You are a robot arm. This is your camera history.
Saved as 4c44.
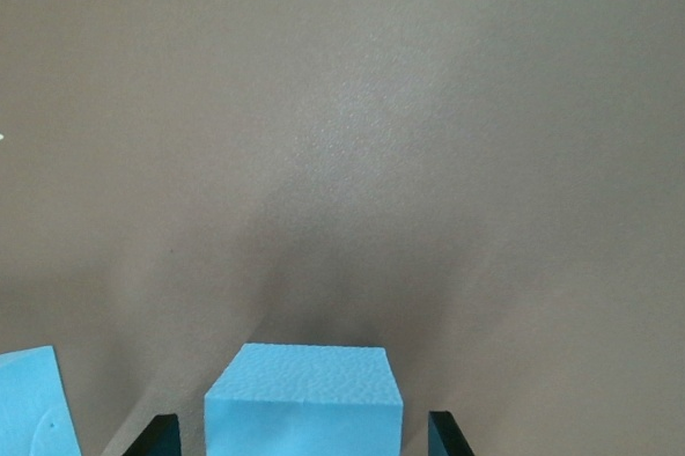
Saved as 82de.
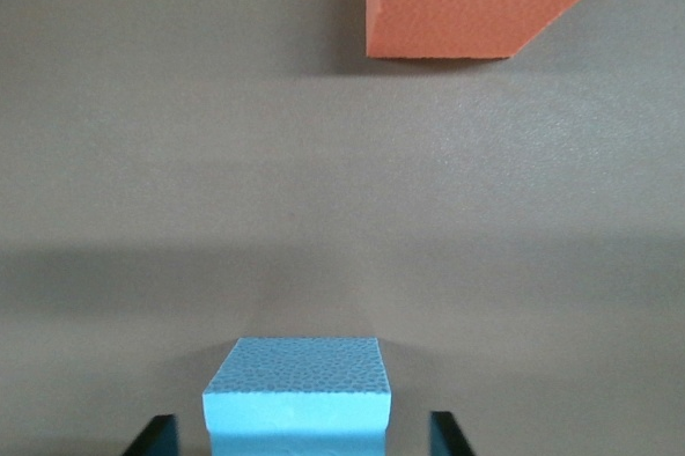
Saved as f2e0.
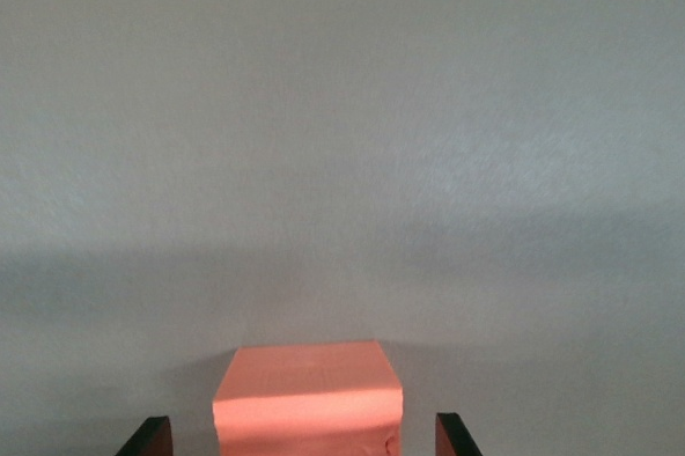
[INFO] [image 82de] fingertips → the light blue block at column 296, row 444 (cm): 2.6
